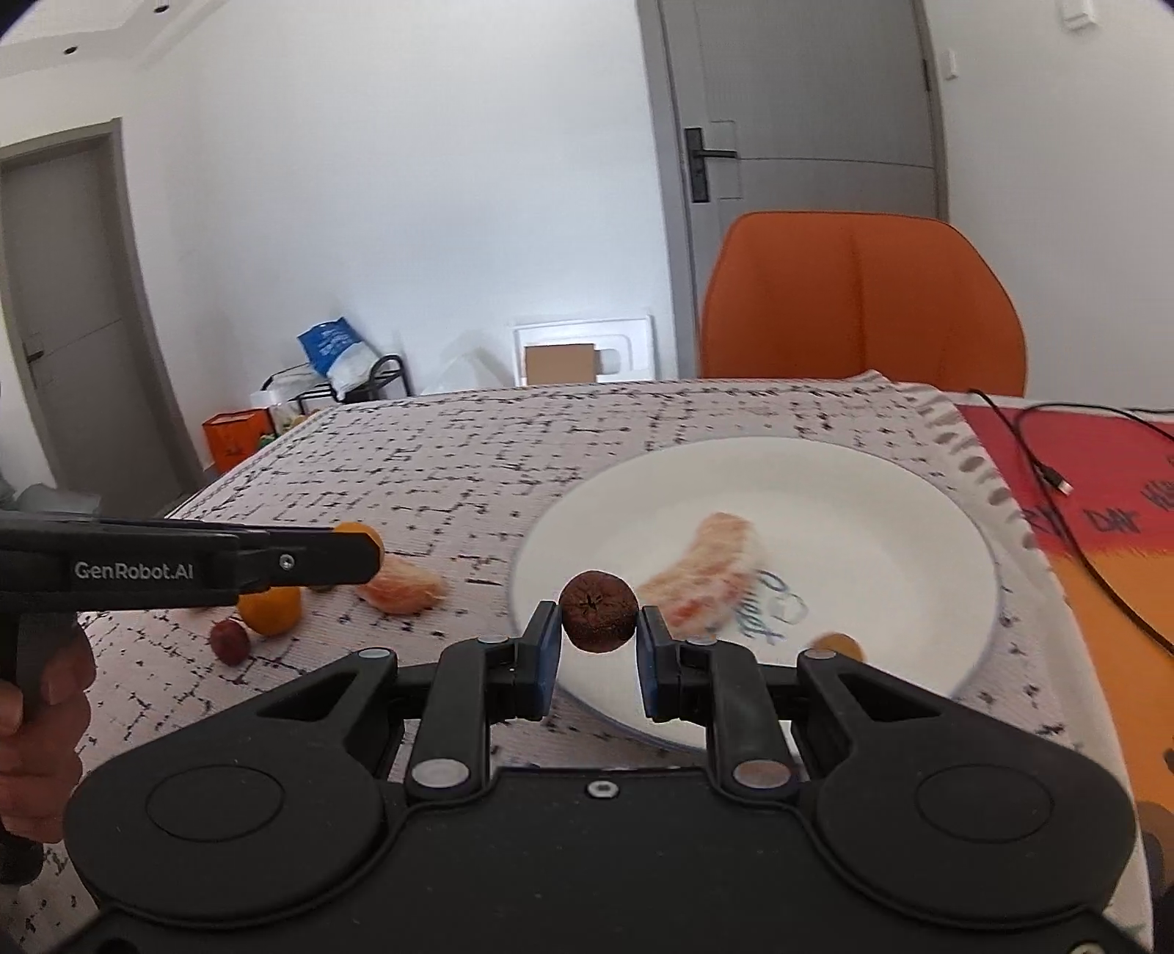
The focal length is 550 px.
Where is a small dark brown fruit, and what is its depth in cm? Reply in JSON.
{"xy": [598, 610], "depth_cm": 12.9}
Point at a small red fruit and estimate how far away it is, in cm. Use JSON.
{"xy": [229, 640], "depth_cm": 23.0}
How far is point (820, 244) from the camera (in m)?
0.66
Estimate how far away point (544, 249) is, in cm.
162.5
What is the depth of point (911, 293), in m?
0.64
